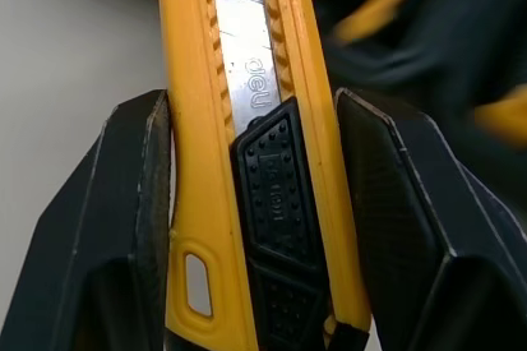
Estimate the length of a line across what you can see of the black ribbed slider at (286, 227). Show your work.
Physical size ~ 1.3 cm
Endpoints: (244, 234), (317, 223)
Size in the image = sqrt((317 - 244)**2 + (234 - 223)**2) = 74 px
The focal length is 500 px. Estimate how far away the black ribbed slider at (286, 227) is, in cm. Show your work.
Distance from the camera = focal length * physical size / size in the image = 500 * 1.3 / 74 = 8.8 cm
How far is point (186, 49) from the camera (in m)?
0.10
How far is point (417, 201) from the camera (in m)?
0.06
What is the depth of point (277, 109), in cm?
9.6
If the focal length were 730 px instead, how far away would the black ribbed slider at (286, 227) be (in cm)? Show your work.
Distance from the camera = focal length * physical size / size in the image = 730 * 1.3 / 74 = 12.8 cm
